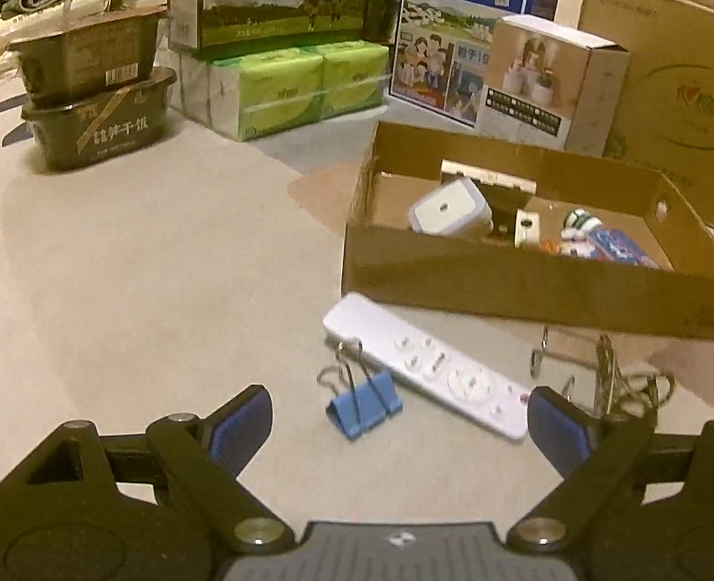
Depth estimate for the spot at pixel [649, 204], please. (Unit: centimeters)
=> 48.2cm
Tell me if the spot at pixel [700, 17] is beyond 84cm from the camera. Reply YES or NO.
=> NO
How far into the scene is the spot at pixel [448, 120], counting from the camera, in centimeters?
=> 68.2cm
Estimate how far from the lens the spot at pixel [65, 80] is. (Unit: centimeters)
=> 43.1cm
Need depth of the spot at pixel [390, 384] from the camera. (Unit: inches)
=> 11.0in
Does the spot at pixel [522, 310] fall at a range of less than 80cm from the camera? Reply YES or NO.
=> YES
